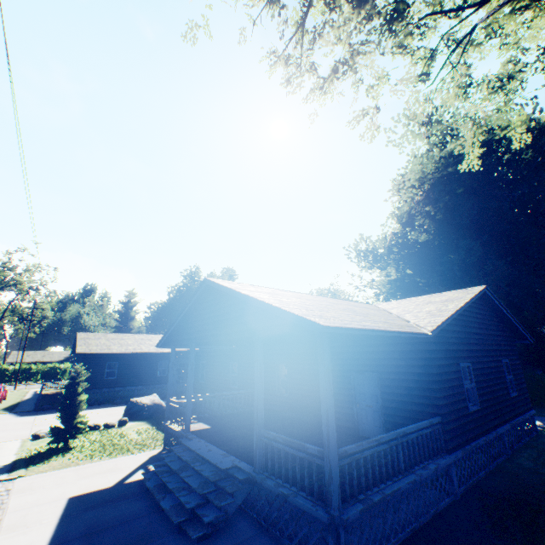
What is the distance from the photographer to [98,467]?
1034cm

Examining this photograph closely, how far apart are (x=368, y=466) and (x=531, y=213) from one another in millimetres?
30541

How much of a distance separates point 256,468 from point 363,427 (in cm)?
512

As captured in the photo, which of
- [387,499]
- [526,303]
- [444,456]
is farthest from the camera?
[526,303]

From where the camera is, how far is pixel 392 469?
7.21m

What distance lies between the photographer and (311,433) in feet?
34.3

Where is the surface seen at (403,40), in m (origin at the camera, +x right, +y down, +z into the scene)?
(3.92, -6.95, 8.16)

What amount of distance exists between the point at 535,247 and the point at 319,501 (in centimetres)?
2920

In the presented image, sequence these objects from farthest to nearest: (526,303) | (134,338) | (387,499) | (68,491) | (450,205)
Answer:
(134,338), (526,303), (450,205), (68,491), (387,499)

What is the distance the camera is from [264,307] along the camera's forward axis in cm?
696

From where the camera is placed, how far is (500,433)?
35.6 feet

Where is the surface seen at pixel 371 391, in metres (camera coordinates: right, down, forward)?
(3.73, 4.46, 10.24)

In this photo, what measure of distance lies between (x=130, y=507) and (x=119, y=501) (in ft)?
1.94

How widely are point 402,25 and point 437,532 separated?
14.1 meters

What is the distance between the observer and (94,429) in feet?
51.0

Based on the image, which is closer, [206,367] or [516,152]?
[206,367]

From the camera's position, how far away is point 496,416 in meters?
10.8

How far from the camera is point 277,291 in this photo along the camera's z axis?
10.8m

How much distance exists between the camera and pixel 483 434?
964 centimetres

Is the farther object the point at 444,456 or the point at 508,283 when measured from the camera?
the point at 508,283

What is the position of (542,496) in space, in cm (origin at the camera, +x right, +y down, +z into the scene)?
(767, 636, 776)

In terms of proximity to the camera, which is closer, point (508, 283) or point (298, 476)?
point (298, 476)

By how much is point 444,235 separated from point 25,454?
102 ft
